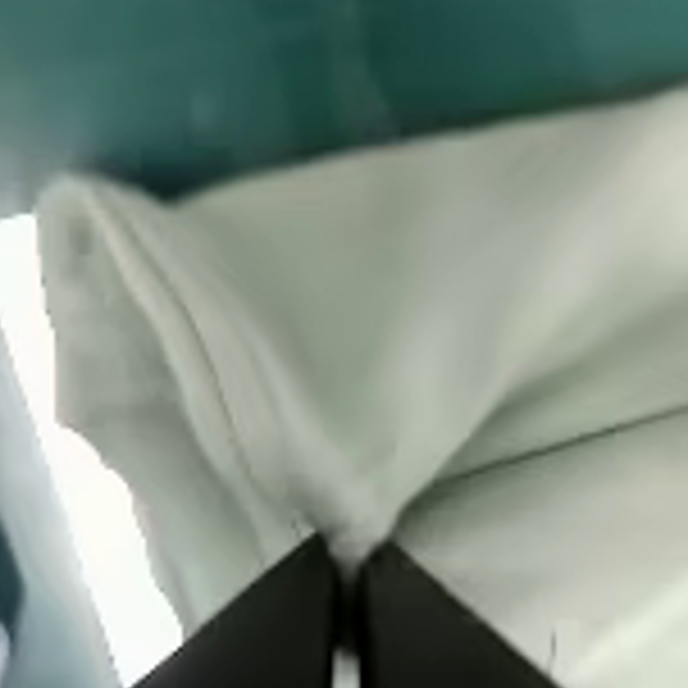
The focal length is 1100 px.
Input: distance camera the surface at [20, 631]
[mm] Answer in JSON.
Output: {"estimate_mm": 267}
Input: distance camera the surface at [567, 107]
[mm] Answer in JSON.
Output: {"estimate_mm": 270}
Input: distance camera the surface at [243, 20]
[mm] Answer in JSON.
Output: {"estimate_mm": 257}
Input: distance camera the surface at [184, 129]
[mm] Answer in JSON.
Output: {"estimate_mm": 258}
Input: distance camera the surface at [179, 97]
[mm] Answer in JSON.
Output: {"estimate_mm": 258}
